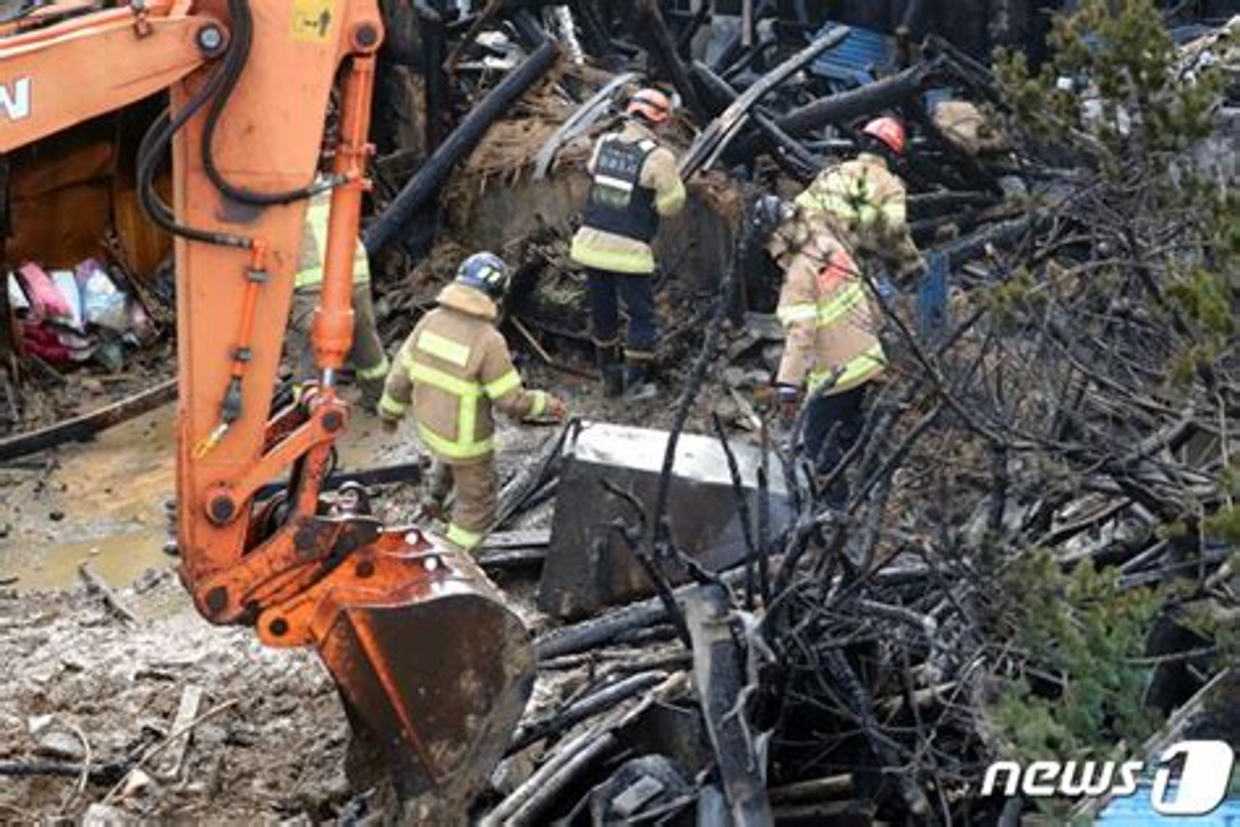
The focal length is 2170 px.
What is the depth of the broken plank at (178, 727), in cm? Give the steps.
Opposite edges: (193, 684), (164, 779)
Real span ≈ 38.5 cm
Span in the image = √((193 − 164)² + (779 − 684)²) = 99 px
Depth = focal length × real span ÷ span in the image = 2170 × 38.5 ÷ 99 = 843.9 cm
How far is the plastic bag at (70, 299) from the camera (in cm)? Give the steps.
Opposite edges: (60, 269), (81, 329)
Real span ≈ 39.6 cm
Span in the image = √((81 − 60)² + (329 − 269)²) = 64 px
Depth = focal length × real span ÷ span in the image = 2170 × 39.6 ÷ 64 = 1342.7 cm
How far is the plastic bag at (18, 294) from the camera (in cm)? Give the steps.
Opposite edges: (9, 272), (22, 313)
Real span ≈ 26.6 cm
Span in the image = √((22 − 9)² + (313 − 272)²) = 43 px
Depth = focal length × real span ÷ span in the image = 2170 × 26.6 ÷ 43 = 1342.4 cm
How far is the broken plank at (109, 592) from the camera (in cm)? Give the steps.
Opposite edges: (79, 566), (134, 621)
Real span ≈ 37.9 cm
Span in the image = √((134 − 79)² + (621 − 566)²) = 78 px
Depth = focal length × real span ÷ span in the image = 2170 × 37.9 ÷ 78 = 1054.4 cm
